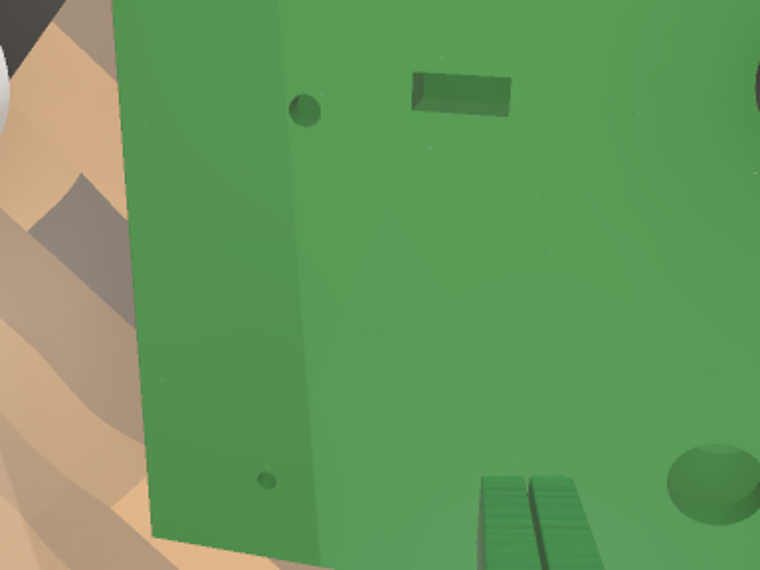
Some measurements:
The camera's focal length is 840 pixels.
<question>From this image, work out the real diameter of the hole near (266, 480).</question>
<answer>5 millimeters</answer>
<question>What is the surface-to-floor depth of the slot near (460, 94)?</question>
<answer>13 millimeters</answer>
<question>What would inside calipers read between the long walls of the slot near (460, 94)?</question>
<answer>8 millimeters</answer>
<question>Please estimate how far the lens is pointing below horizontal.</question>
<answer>64°</answer>
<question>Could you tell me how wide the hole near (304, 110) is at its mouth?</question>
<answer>7 millimeters</answer>
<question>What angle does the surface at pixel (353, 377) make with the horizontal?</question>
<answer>0°</answer>
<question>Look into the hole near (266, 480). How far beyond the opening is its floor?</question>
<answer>3 millimeters</answer>
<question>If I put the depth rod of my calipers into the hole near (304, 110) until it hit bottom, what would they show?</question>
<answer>6 millimeters</answer>
